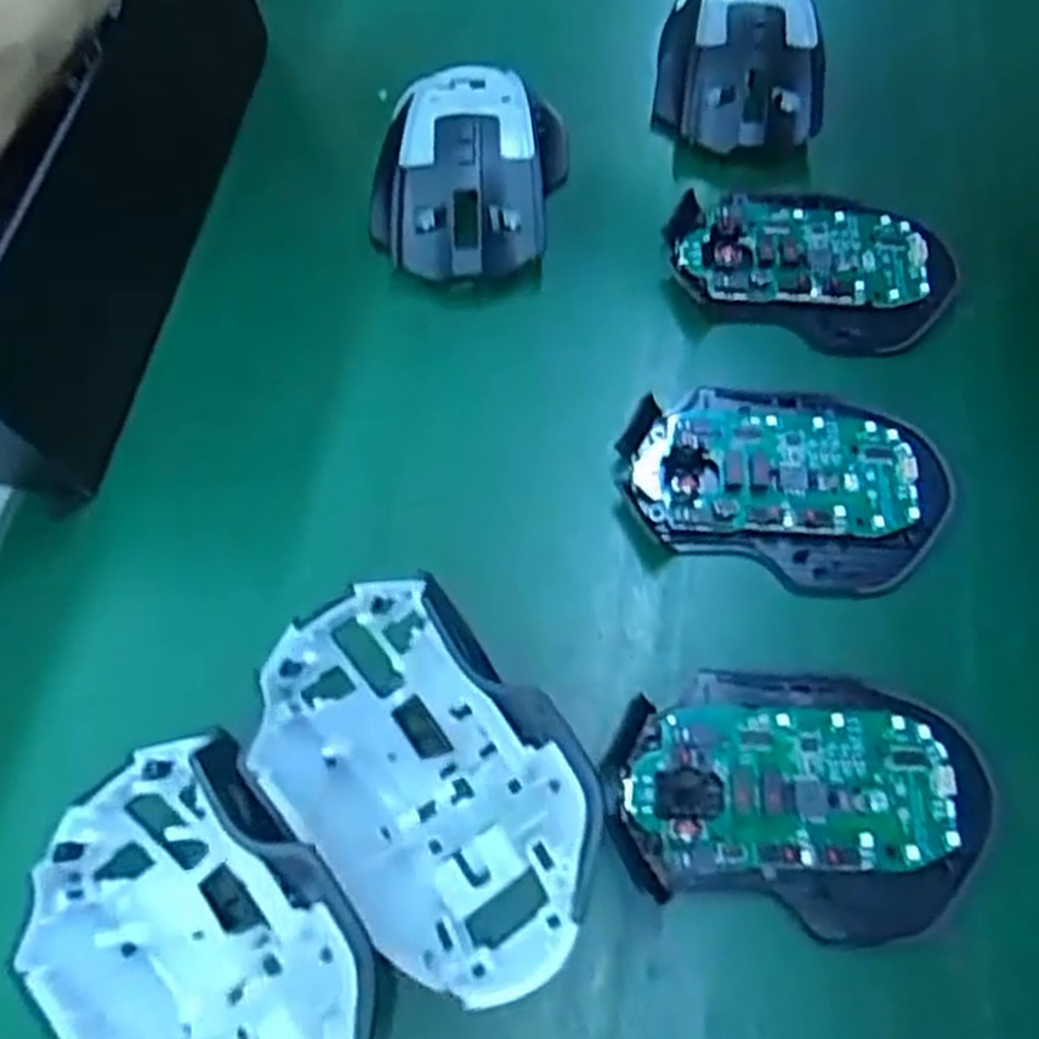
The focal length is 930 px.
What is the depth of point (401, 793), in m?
0.245
